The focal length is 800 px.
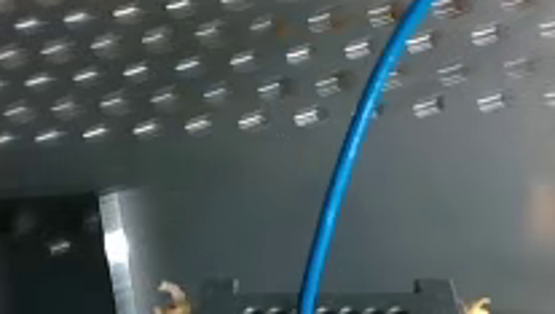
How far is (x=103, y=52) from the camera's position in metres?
0.29

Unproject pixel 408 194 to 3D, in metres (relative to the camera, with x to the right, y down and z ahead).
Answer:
(0.042, 0.012, 0.258)

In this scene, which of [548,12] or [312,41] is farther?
[312,41]

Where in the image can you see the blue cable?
(360, 127)

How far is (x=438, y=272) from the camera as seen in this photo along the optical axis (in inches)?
10.15

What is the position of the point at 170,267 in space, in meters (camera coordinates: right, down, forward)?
(-0.039, 0.039, 0.289)

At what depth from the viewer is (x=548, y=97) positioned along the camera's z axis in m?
0.24

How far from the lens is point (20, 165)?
0.30 m

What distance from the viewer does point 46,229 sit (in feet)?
0.98

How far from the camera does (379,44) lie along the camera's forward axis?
25.6 centimetres

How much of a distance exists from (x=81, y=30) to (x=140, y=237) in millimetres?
75

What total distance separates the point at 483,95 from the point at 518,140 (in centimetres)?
1.8

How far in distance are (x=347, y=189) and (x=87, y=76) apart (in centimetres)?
10.2

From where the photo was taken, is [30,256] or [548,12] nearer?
[548,12]

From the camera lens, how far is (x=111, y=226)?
11.48 inches

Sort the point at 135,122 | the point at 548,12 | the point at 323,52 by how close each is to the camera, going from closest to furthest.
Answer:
1. the point at 548,12
2. the point at 323,52
3. the point at 135,122

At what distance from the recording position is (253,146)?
27.4 cm

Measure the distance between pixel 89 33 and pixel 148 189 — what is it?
0.06 metres
